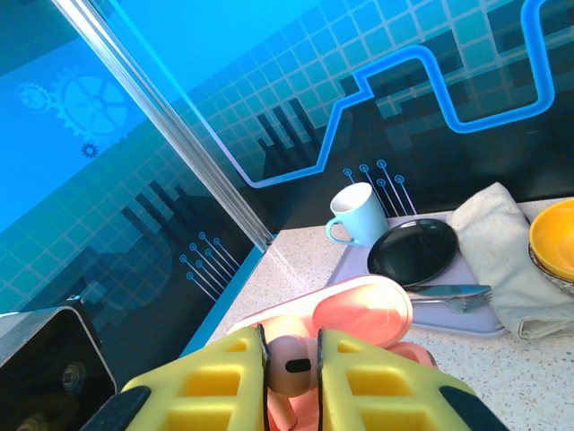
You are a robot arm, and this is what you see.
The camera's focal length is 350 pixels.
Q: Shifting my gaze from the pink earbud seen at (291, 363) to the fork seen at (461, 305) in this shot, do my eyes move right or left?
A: right
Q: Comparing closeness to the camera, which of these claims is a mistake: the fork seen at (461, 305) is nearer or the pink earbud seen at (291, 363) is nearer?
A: the fork is nearer
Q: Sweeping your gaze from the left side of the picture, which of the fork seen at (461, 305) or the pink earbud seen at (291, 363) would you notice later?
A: the fork
